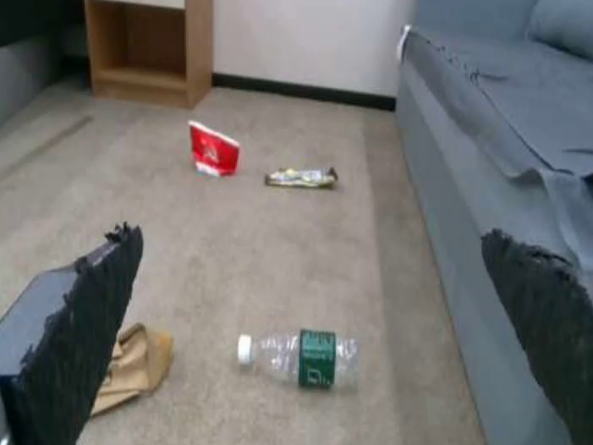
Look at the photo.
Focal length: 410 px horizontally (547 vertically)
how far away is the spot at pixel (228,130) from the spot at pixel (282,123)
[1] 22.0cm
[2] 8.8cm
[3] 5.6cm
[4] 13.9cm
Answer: [1] 22.0cm
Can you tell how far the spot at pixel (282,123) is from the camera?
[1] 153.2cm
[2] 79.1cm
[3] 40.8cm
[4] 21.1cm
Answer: [1] 153.2cm
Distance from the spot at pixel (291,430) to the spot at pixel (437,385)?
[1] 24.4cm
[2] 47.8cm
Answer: [1] 24.4cm
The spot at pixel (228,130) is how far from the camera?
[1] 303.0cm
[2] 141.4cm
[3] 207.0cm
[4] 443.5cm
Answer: [2] 141.4cm
